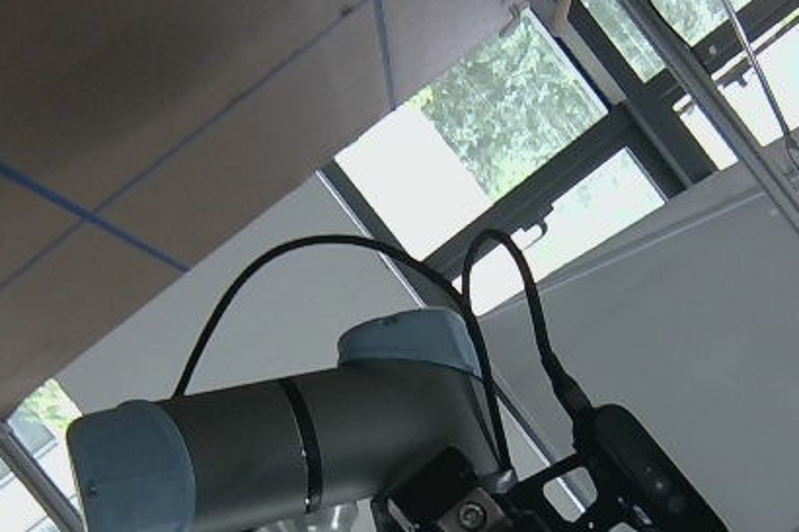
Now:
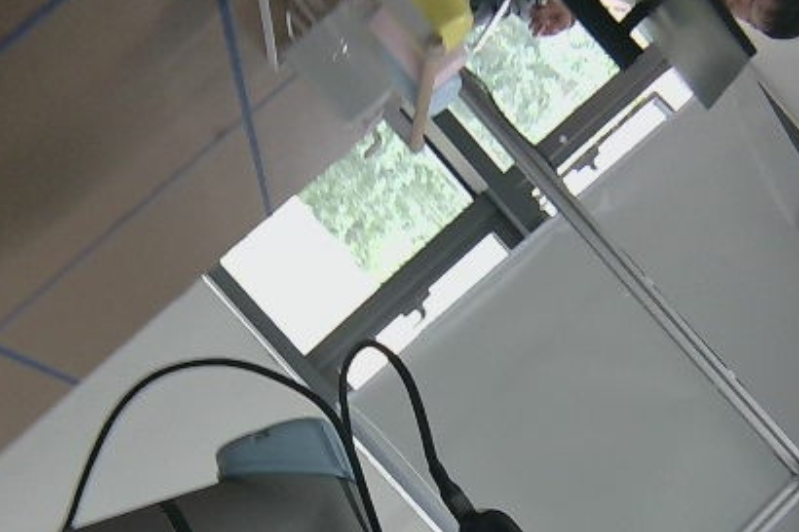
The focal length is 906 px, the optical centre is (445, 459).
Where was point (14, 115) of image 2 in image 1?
out of view
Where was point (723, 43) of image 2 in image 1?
out of view
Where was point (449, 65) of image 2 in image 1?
out of view
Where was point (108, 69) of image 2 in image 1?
out of view
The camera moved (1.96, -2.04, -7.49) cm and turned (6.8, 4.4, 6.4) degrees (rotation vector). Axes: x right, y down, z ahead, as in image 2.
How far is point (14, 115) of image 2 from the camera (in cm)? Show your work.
In image 1: out of view, so can't triangulate
Depth ≈ 70.9 cm
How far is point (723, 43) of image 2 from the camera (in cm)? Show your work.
In image 1: out of view, so can't triangulate
Depth ≈ 104.4 cm
